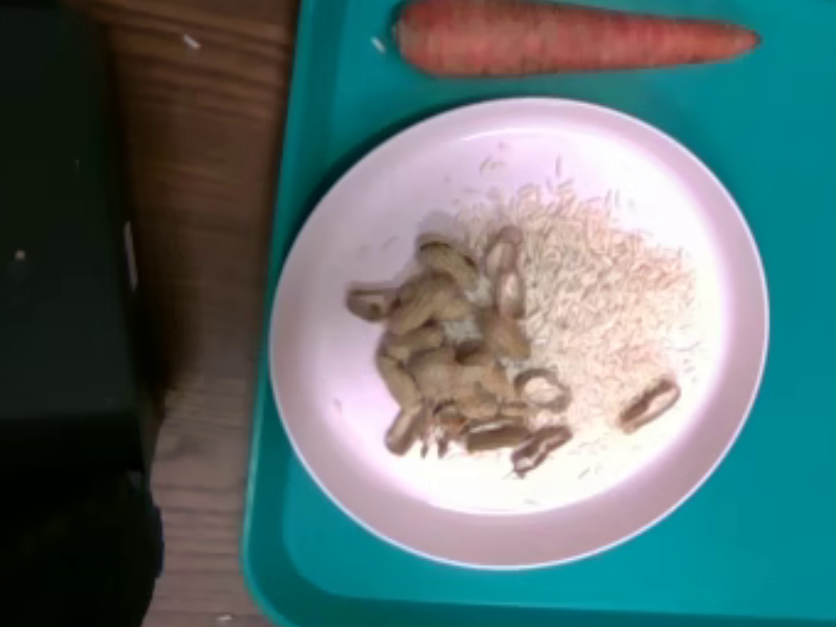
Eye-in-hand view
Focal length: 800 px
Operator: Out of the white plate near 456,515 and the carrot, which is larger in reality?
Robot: white plate
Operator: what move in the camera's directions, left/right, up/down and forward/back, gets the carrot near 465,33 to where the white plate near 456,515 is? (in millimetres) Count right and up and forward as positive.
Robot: [-9, -179, +64]
